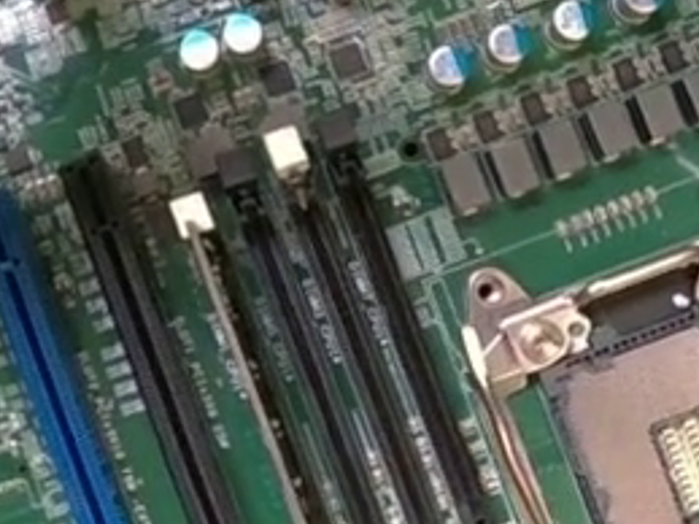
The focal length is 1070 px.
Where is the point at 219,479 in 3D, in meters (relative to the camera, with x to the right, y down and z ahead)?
(-0.026, 0.043, 0.209)

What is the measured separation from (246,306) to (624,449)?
0.081 meters

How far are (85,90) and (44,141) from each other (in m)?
0.013

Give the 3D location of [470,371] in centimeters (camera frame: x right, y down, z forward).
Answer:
(2.4, 2.2, 21.7)

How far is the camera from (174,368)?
0.205 meters

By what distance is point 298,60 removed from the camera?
0.218 meters

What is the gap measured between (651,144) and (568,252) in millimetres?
28

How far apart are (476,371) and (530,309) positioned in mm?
17

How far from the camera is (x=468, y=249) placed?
0.218 metres

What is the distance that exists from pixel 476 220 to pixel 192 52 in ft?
0.217

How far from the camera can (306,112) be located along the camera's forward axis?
217 millimetres

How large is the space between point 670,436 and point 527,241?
4.9cm

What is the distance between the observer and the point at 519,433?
0.217 metres

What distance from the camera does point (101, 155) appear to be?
0.211 metres

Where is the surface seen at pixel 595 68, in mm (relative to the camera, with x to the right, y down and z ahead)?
(50, -40, 221)

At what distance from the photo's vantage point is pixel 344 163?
0.664ft

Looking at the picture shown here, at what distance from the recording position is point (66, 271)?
214 mm

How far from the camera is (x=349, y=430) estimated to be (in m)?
0.214
